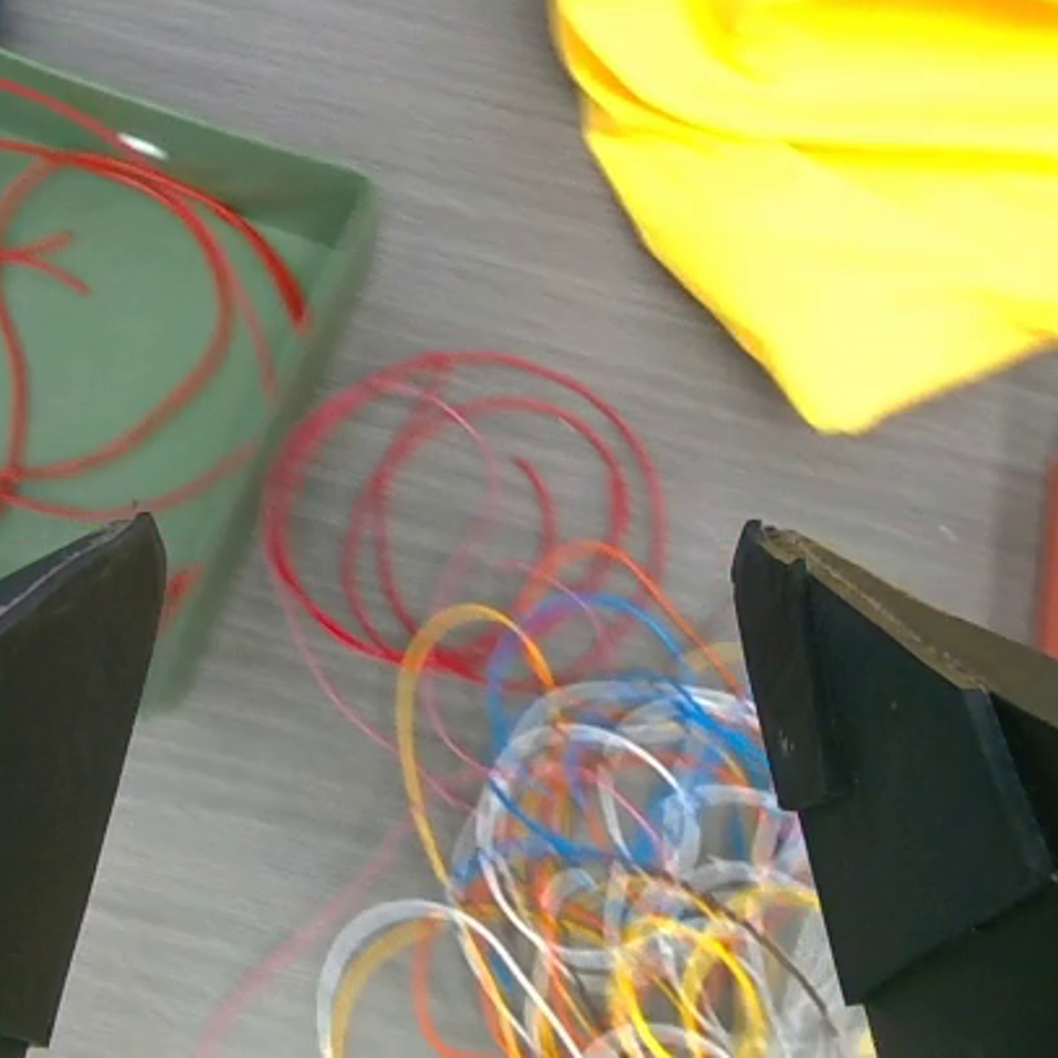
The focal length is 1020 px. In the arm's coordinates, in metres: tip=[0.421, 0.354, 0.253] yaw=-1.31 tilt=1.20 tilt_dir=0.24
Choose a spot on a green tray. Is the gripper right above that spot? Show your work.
Green tray: pixel (154, 128)
Spot straight below the gripper: (436, 688)
Offset right in the picture ≈ -0.104 m
Offset up in the picture ≈ 0.188 m
Picture right, in the arm's axes = (cos(yaw), sin(yaw)) = (cos(-1.31), sin(-1.31)) = (0.258, -0.966)
Picture up, in the arm's axes = (-sin(yaw), cos(yaw)) = (0.966, 0.258)
Move = offset right × picture right + offset up × picture up = -0.104 × (0.258, -0.966) + 0.188 × (0.966, 0.258) = (0.155, 0.149) m
Goal = tip + move = (0.421, 0.354) + (0.155, 0.149) = (0.576, 0.503) m
Distance to move = √(0.155² + 0.149²) = 0.215 m
Lined up (within 0.02 m)? 0.215 ≥ 0.02, so no
